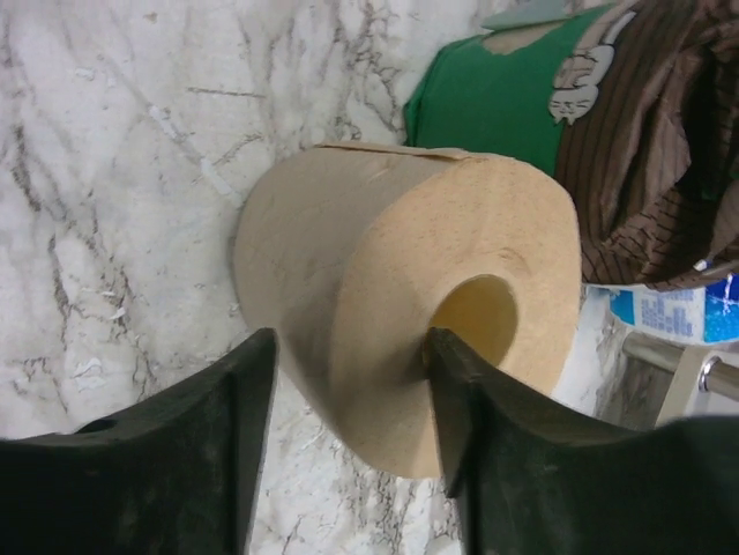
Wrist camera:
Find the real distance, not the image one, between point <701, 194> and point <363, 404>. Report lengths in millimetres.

142 millimetres

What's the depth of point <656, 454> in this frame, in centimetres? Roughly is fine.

4 centimetres

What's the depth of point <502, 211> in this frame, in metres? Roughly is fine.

0.14 metres

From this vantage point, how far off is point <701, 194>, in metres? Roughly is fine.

0.16 metres

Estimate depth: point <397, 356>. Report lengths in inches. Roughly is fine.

5 inches

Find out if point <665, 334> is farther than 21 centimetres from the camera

Yes

